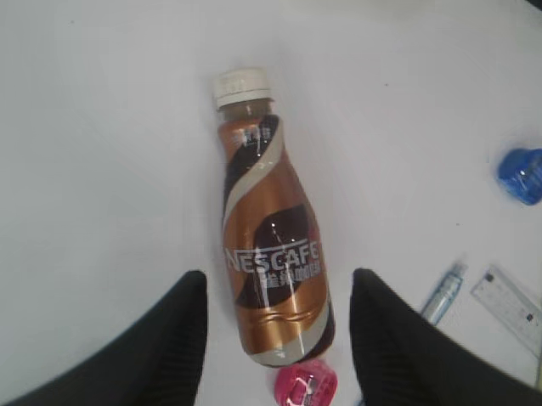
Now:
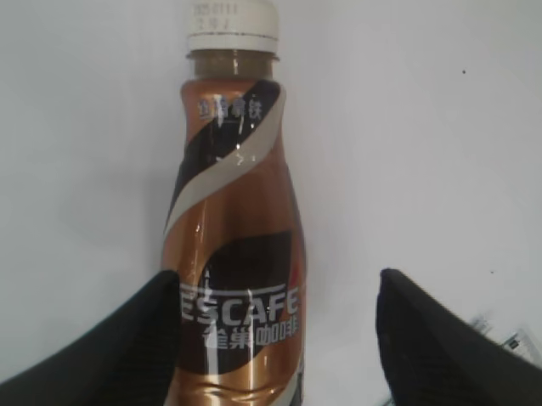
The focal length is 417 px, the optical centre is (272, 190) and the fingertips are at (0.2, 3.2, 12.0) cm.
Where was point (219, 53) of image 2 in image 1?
[238, 104]
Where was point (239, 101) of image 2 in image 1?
[256, 129]
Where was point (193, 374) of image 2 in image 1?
[258, 309]
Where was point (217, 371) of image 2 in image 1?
[274, 303]
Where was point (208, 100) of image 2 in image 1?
[237, 133]
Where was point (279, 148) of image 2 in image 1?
[285, 154]
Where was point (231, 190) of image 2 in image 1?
[261, 185]
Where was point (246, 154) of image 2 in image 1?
[266, 161]
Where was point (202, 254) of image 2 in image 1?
[251, 228]
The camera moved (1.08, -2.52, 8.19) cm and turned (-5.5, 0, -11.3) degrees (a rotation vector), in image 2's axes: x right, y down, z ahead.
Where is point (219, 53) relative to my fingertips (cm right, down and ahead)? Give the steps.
Match in image 1: (238, 104)
Lens distortion: small
With the camera's turn undone = (238, 104) rotated by (5.5, 0, 11.3) degrees = (259, 56)
Shift in x = 259 − 219 = 40 px
Pixels from centre = 259 − 272 = -13 px
Depth = (focal length × move right − pixels from centre × move ahead) / shift = (417 × 1.08 − (-13) × 8.19) / 40 = (450.36 − (-106.47)) / 40 = 556.83 / 40 = 13.9 cm
Right of the camera = (x − centre x) × depth / focal length = (219 − 272) × 13.9 / 417 = -1.8 cm
Down from the camera = (y − centre y) × depth / focal length = (53 − 190) × 13.9 / 417 = -4.6 cm
Offset = (right, down, depth) − fingertips = (-1.8, -4.6, 13.9) − (0.2, 3.2, 12.0) = (-2.0, -7.8, 1.9) cm
Between the fingers? no
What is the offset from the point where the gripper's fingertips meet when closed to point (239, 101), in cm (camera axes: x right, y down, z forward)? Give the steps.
Match in image 1: (256, 129)
Lens distortion: small
With the camera's turn undone = (256, 129) rotated by (5.5, 0, 11.3) degrees = (272, 86)
Shift in x = 272 − 239 = 33 px
Pixels from centre = 272 − 272 = 0 px
Depth = (focal length × move right − pixels from centre × move ahead) / shift = (417 × 1.08 − 0 × 8.19) / 33 = (450.36 − 0) / 33 = 450.36 / 33 = 13.6 cm
Right of the camera = (x − centre x) × depth / focal length = (239 − 272) × 13.6 / 417 = -1.1 cm
Down from the camera = (y − centre y) × depth / focal length = (101 − 190) × 13.6 / 417 = -2.9 cm
Offset = (right, down, depth) − fingertips = (-1.1, -2.9, 13.6) − (0.2, 3.2, 12.0) = (-1.3, -6.1, 1.6) cm
Between the fingers? no
